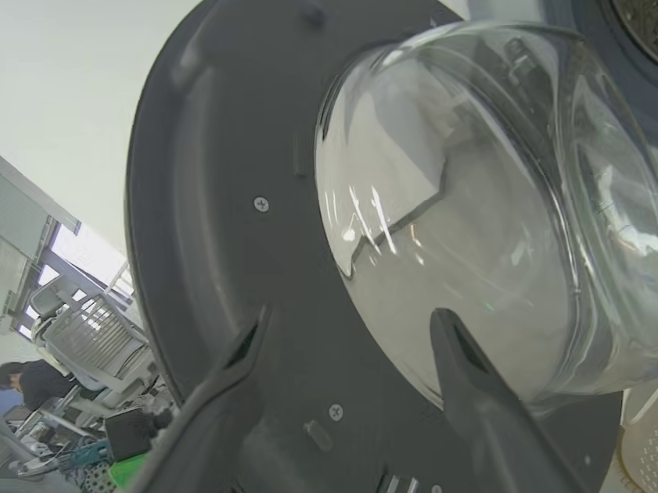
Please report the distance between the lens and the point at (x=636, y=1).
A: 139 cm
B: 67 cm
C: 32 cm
C
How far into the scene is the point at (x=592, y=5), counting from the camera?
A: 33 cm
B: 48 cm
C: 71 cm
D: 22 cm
A
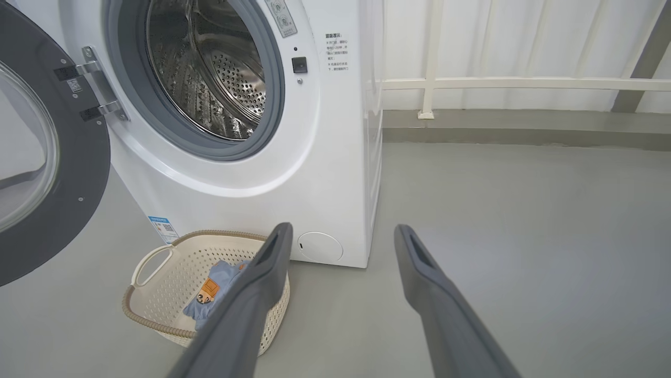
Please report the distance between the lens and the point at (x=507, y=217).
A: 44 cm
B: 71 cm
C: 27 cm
B
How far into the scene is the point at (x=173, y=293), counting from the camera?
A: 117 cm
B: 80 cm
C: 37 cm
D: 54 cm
D
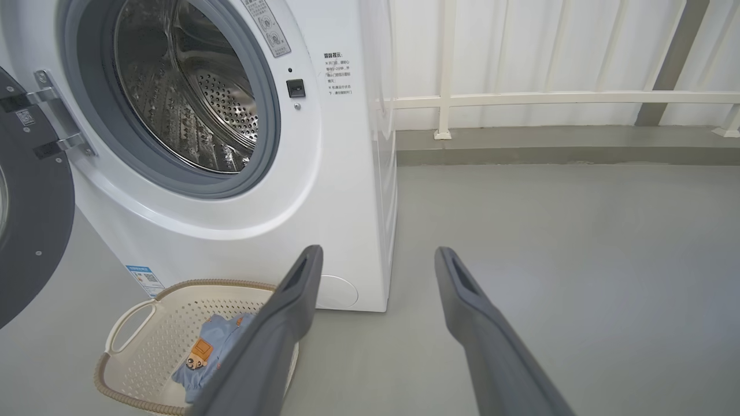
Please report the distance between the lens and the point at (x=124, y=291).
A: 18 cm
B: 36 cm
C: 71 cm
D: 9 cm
C
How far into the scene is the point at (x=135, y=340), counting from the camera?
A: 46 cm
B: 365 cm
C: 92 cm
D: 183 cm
A
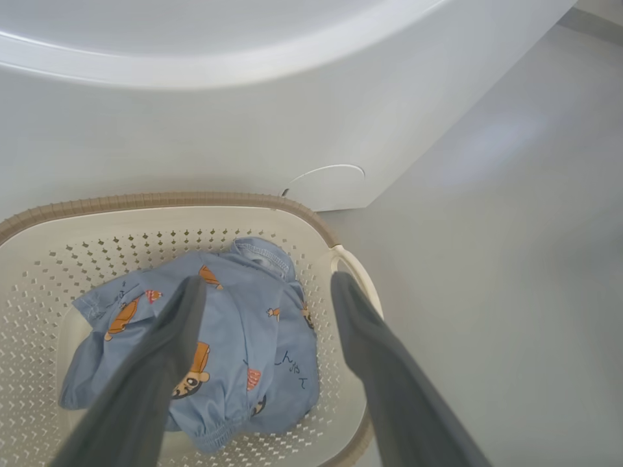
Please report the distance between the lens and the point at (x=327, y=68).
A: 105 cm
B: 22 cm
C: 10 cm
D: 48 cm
B
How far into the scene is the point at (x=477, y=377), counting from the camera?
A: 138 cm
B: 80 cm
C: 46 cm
C
